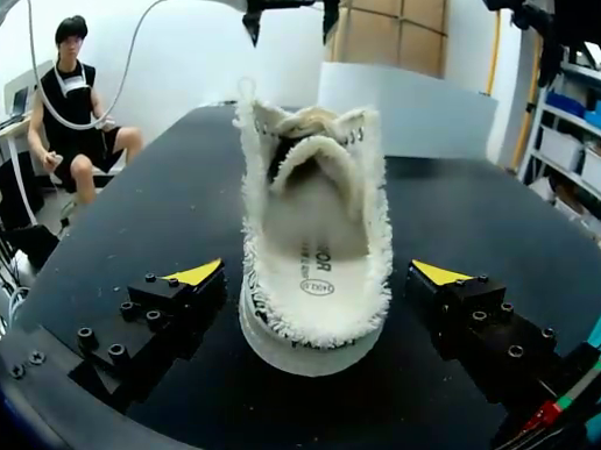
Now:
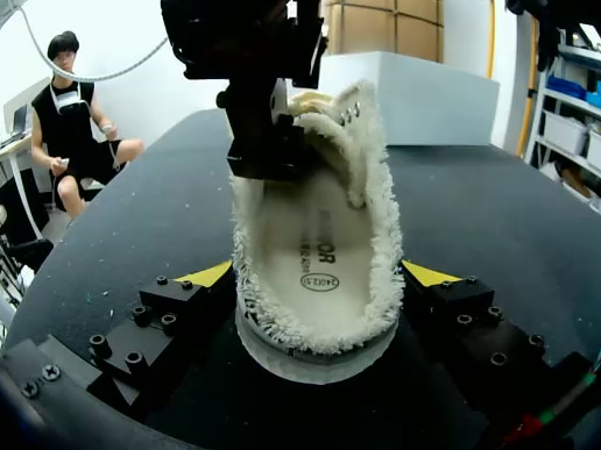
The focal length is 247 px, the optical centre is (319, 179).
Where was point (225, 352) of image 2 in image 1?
[232, 348]
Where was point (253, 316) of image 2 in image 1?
[262, 315]
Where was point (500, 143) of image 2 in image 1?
[495, 157]
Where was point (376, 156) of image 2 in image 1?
[375, 182]
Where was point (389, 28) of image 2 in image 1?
[393, 34]
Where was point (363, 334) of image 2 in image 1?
[353, 333]
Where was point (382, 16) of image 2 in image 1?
[387, 22]
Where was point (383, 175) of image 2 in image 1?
[381, 200]
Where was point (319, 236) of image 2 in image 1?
[318, 246]
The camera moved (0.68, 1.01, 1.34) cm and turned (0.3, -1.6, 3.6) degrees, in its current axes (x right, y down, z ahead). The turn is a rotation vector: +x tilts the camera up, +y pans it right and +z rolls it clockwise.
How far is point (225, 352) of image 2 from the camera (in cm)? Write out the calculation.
In image 1: (232, 348)
Lens distortion: too large to triangulate
Estimated depth ≈ 8.6 cm
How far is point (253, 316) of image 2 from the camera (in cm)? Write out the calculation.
In image 1: (262, 315)
Lens distortion: too large to triangulate
Estimated depth ≈ 7.2 cm
